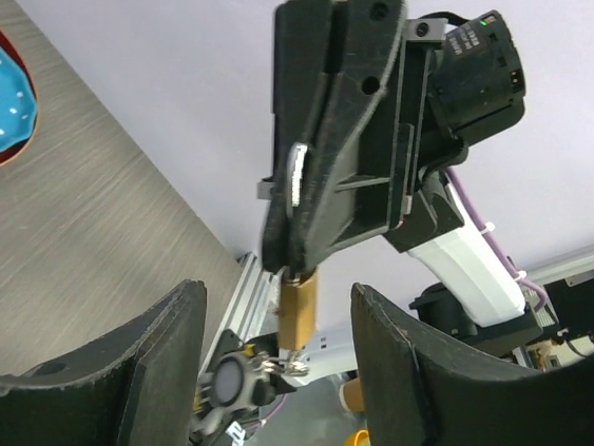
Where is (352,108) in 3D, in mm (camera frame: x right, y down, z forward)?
(21, -43, 159)

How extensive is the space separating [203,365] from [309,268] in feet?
1.862

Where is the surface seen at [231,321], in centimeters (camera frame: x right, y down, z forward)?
(-11.9, 17.8, 74.3)

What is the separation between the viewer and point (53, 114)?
1.967 feet

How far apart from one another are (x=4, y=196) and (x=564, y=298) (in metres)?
1.009

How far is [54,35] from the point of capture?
0.685 m

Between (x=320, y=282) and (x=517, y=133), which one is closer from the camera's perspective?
(x=517, y=133)

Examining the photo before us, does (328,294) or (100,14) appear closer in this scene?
(100,14)

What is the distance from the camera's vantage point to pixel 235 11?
0.637m

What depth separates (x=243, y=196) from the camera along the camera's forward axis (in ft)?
2.682

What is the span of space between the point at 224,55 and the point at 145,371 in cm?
67.3

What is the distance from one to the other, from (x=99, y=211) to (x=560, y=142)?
0.717 metres

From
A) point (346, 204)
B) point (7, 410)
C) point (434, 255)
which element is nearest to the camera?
point (7, 410)

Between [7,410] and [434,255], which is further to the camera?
[434,255]

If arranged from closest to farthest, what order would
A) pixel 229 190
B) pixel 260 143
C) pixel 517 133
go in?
pixel 517 133
pixel 260 143
pixel 229 190

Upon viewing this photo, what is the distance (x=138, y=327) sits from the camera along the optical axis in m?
0.096

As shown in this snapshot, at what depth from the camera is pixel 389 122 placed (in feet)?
0.609

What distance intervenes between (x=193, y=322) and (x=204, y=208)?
0.731 m

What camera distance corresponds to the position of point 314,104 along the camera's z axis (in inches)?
6.38

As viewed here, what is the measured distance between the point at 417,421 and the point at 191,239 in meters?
0.706

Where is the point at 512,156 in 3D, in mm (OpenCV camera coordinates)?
(353, -109, 686)

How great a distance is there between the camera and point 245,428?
25.83 inches

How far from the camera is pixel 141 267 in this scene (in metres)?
0.623
